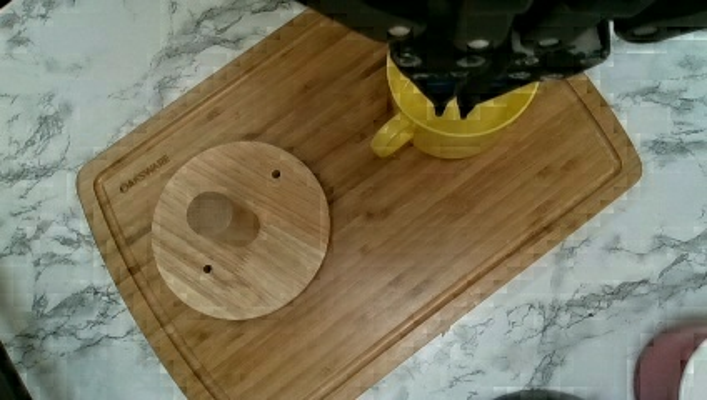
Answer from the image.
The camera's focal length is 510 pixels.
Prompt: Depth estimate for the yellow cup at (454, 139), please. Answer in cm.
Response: 37.1cm

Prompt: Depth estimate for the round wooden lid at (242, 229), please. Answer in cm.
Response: 37.1cm

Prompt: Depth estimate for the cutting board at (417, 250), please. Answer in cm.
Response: 42.3cm

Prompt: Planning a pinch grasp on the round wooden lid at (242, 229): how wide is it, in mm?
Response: 141mm

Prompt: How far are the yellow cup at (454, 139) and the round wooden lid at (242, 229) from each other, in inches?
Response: 6.5in

